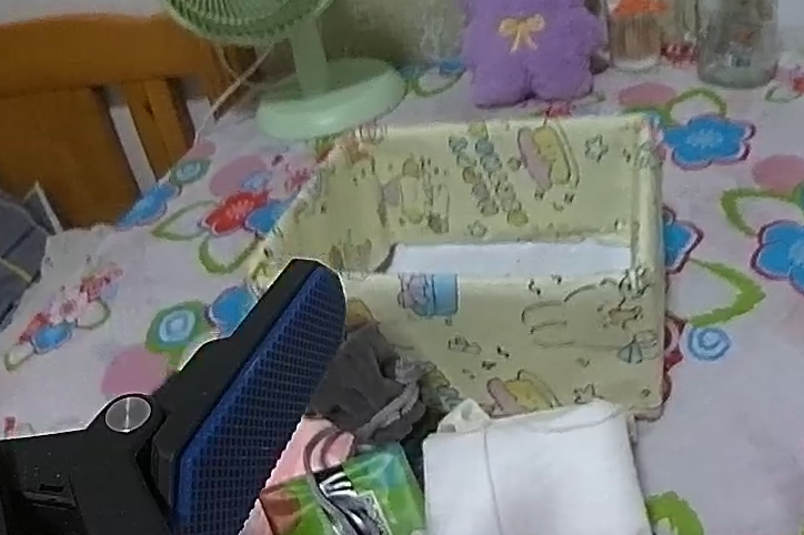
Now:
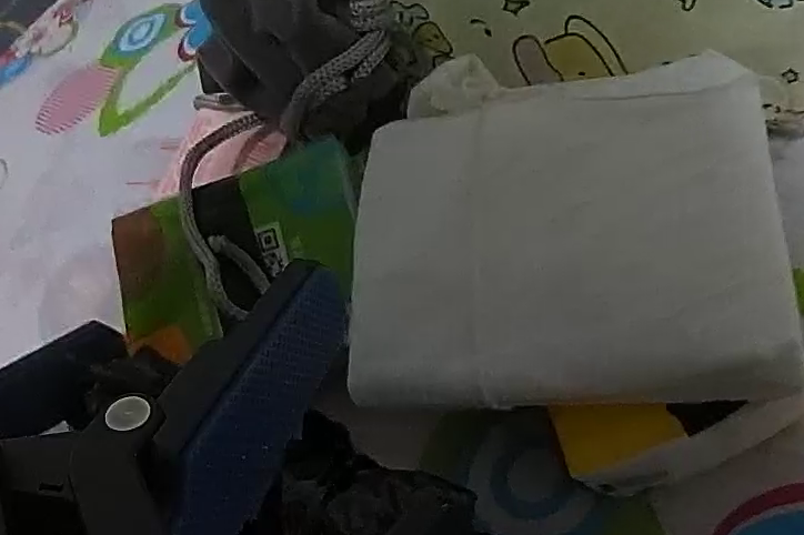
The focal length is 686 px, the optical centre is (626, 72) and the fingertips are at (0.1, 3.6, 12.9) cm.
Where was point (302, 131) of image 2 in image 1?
[373, 438]
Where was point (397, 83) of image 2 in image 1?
[425, 410]
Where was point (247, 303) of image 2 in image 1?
out of view
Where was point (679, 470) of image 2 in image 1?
out of view
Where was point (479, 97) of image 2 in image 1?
[480, 425]
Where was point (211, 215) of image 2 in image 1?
[330, 488]
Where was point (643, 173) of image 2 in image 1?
[569, 463]
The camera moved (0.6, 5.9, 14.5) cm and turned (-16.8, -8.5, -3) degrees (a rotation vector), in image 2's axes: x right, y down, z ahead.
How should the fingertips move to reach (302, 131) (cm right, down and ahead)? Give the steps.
In image 1: (373, 438)
Lens distortion: too large to triangulate
Estimated depth ≈ 15.8 cm
Right of the camera ≈ -8.1 cm
Down from the camera ≈ 1.5 cm
Offset = (right, down, depth) - fingertips = (-8.1, 1.5, 15.8) - (0.1, 3.6, 12.9) = (-8.2, -2.1, 2.9) cm
Between the fingers? no
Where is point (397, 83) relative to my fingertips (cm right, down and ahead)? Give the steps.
In image 1: (425, 410)
Lens distortion: too large to triangulate
Estimated depth ≈ 17.3 cm
Right of the camera ≈ -6.0 cm
Down from the camera ≈ 0.3 cm
Offset = (right, down, depth) - fingertips = (-6.0, 0.3, 17.3) - (0.1, 3.6, 12.9) = (-6.1, -3.3, 4.4) cm
Between the fingers? no
